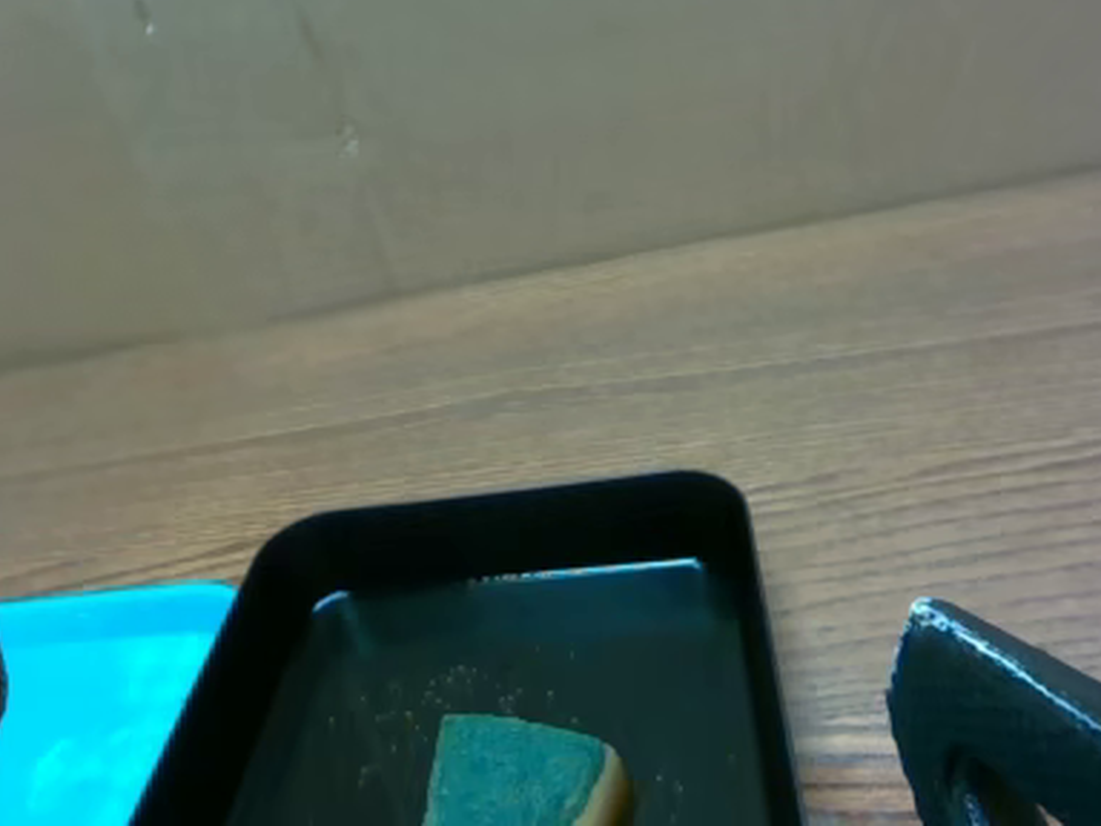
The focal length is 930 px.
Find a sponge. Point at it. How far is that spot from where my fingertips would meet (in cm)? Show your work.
Where the fingertips would meet: pixel (440, 648), depth ~ 9.5 cm
Sponge: pixel (523, 772), depth ~ 26.0 cm
Ahead = object depth - fingertip depth = 26.0 - 9.5 = 16.5 cm
Right of the fingertips ~ 2.3 cm
Down from the fingertips ~ 9.6 cm
Total distance = sqrt(ahead**2 + right**2 + down**2) = sqrt(16.5**2 + 2.3**2 + 9.6**2) = 19.2 cm
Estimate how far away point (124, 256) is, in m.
0.685
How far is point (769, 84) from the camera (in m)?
0.558
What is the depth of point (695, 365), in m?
0.483
